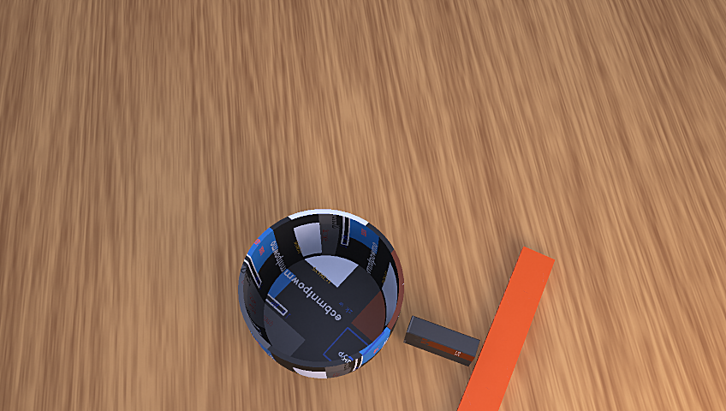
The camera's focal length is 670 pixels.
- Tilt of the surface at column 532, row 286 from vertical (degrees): 90 deg
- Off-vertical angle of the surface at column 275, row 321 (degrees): 90 deg
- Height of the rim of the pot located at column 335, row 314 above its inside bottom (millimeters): 86 mm
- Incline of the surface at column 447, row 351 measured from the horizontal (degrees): 89 deg
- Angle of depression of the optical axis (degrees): 64 deg
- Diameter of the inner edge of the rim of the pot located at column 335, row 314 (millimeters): 139 mm
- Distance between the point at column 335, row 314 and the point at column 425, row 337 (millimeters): 99 mm
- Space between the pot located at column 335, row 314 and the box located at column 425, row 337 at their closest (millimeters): 12 mm
